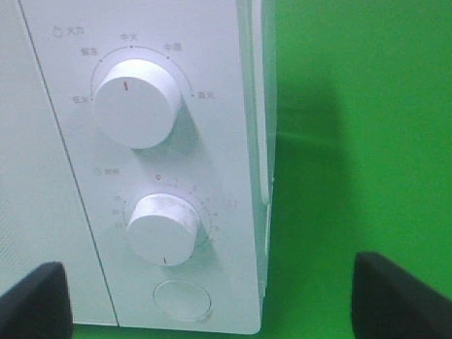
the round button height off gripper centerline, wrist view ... 10.7 cm down.
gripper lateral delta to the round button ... 1.0 cm to the left.
